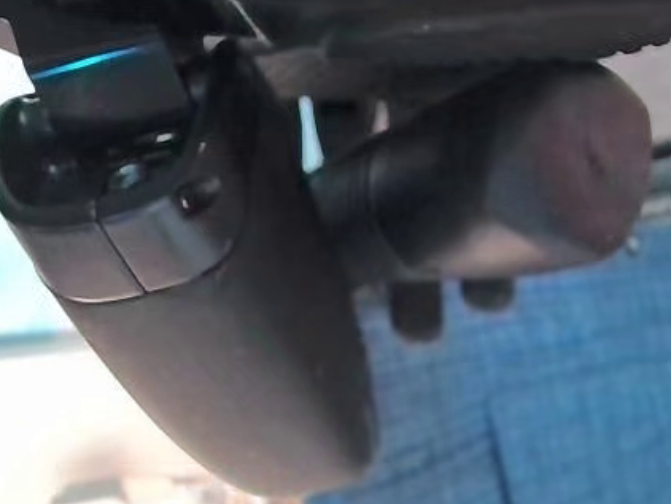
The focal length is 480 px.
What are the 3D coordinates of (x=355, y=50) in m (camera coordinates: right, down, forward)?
(0.003, -0.026, 0.062)

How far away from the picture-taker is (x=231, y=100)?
0.061m

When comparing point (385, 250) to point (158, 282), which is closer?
point (158, 282)

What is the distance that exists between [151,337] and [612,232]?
0.073m

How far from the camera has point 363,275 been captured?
4.14 inches

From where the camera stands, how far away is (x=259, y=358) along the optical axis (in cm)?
7.4

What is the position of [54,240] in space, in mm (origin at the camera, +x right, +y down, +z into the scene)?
(-33, -1, 58)

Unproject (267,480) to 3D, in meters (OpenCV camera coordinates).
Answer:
(-0.014, 0.046, 0.097)

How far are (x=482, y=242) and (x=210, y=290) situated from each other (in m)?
0.044

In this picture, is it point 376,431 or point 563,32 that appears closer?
point 563,32

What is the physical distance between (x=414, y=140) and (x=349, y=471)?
0.068m

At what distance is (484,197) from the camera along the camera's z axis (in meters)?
0.073

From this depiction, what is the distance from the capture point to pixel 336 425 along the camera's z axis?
3.53 inches

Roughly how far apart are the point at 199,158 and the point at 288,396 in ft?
0.144

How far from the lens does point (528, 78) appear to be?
0.070 meters

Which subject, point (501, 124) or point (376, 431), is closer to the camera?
point (501, 124)

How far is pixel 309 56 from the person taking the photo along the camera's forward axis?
68mm

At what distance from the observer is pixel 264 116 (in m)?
0.069

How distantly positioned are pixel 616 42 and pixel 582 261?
34 millimetres

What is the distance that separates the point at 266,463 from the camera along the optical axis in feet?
0.305
